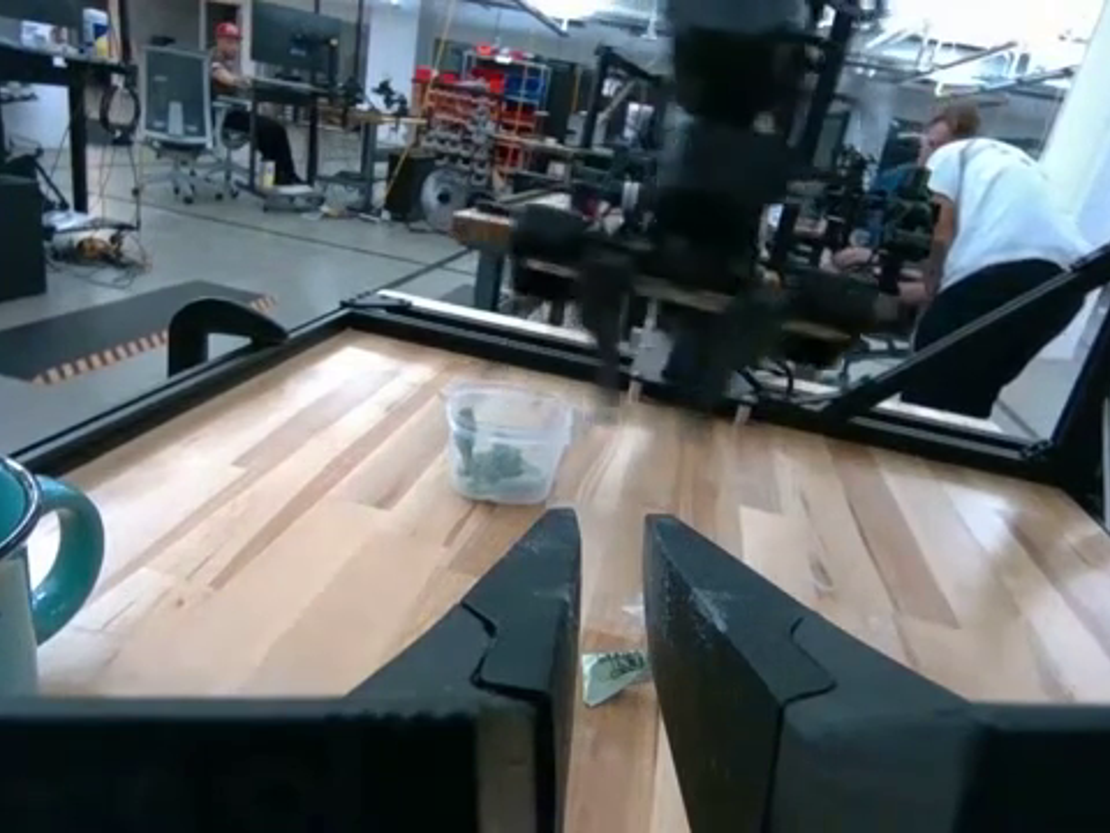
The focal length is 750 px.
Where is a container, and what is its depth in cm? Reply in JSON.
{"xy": [502, 447], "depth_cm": 48.7}
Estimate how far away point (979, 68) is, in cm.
394.3
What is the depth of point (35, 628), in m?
0.267
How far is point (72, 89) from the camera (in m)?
3.525
